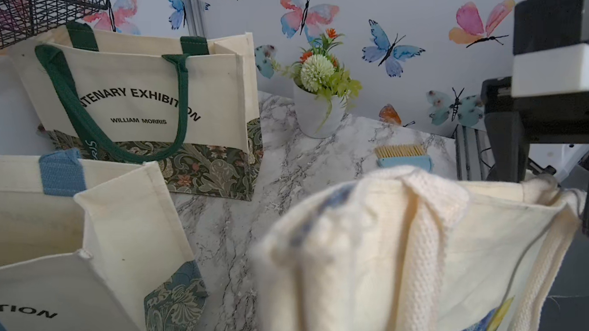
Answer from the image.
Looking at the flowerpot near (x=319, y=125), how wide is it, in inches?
roughly 4.0 in

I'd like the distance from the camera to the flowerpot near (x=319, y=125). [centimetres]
roughly 64.0 cm

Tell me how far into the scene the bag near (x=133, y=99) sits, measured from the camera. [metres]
roughly 0.423 m

